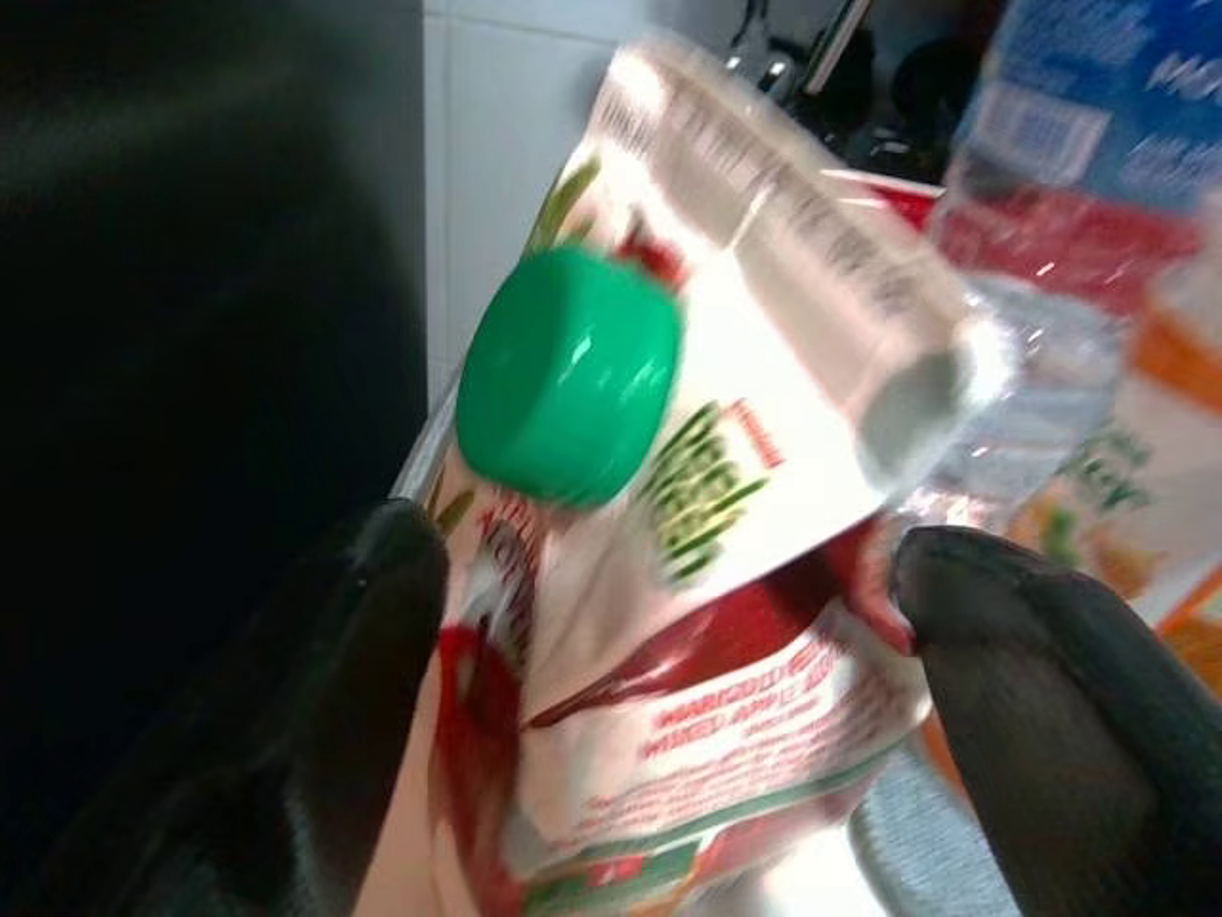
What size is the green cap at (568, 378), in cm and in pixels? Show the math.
Real span ≈ 3.0 cm
Opposite edges: (519, 491), (621, 260)
Span in the image = √((621 − 519)² + (491 − 260)²) = 253 px
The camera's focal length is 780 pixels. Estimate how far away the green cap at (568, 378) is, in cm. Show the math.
Distance from the camera = focal length × real span / span in the image = 780 × 3.0 / 253 = 9.2 cm
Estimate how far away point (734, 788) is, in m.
0.102
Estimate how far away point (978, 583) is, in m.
0.081
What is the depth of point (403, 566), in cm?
8.4
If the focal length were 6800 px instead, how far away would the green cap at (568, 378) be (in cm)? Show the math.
Distance from the camera = focal length × real span / span in the image = 6800 × 3.0 / 253 = 80.6 cm
